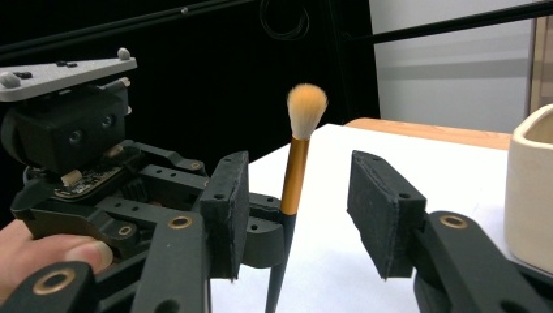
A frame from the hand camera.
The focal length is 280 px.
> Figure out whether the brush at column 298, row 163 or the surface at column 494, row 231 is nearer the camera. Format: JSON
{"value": "brush at column 298, row 163"}
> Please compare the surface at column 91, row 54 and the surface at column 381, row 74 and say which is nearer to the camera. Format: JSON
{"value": "surface at column 91, row 54"}
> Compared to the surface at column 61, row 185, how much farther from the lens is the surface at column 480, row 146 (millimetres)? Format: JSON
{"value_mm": 254}
